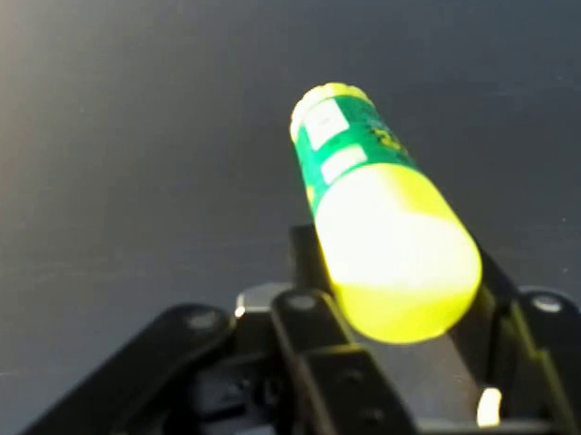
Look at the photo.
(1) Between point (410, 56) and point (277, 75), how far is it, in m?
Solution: 0.059 meters
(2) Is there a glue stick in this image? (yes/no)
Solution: Yes
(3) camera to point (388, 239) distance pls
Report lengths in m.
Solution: 0.135 meters
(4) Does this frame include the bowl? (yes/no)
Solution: No
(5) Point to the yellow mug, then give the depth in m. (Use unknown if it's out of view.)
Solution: unknown
